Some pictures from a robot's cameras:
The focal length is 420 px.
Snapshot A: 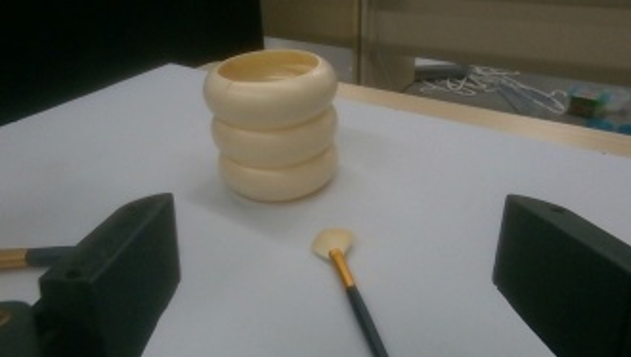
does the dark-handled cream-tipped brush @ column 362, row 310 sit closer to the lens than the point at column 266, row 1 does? Yes
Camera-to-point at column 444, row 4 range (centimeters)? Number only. 151.5
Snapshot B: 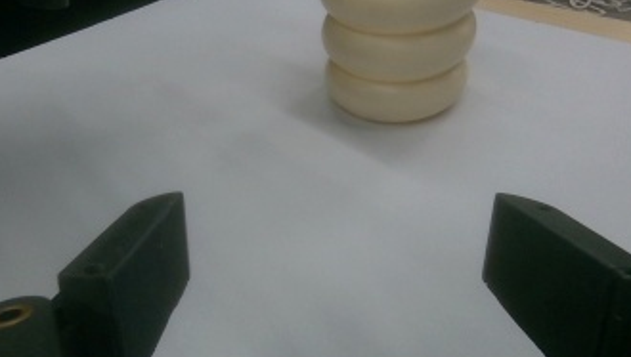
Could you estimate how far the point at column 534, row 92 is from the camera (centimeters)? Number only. 31.5
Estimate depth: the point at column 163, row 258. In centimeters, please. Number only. 8.2
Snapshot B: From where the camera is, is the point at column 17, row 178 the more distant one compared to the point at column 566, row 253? Yes
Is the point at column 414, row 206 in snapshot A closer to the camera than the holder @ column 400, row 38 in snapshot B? No
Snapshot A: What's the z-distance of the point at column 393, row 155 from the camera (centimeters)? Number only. 39.0
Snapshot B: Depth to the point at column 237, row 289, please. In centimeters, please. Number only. 20.6
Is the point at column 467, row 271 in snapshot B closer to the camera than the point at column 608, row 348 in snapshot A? No
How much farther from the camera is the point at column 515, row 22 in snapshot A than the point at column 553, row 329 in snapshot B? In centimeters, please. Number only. 135.9
